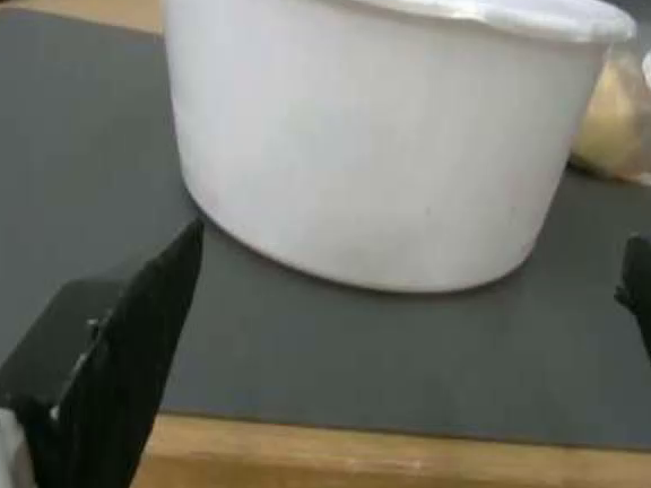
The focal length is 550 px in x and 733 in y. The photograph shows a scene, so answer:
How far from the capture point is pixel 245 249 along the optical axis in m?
0.23

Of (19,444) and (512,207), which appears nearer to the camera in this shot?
(19,444)

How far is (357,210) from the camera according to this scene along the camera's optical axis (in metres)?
0.20

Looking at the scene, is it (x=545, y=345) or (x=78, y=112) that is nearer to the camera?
(x=545, y=345)

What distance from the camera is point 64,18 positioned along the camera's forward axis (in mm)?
478

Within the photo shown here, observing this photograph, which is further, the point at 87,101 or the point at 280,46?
the point at 87,101

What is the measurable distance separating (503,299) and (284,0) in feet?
0.42

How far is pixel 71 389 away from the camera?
8.1 cm

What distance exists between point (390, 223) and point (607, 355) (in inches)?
3.80

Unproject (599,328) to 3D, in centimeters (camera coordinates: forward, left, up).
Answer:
(22.2, -11.7, -2.7)

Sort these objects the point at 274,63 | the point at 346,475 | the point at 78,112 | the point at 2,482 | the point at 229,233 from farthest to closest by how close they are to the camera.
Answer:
the point at 78,112, the point at 229,233, the point at 274,63, the point at 346,475, the point at 2,482

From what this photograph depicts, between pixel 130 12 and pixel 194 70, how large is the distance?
1.284ft

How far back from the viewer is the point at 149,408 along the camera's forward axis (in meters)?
0.10

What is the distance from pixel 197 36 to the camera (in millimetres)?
205

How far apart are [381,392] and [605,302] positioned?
0.13 m

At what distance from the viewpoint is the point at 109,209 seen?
239 millimetres

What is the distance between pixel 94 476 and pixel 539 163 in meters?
0.18

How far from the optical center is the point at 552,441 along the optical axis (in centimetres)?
16.9

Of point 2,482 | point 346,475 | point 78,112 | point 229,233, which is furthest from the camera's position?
point 78,112

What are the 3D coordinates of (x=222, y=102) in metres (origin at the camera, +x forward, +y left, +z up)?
(0.207, 0.037, 0.040)

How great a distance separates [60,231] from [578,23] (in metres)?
0.20

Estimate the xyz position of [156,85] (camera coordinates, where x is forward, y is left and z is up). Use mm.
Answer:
(377, 112, 80)

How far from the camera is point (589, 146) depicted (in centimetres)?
36.6
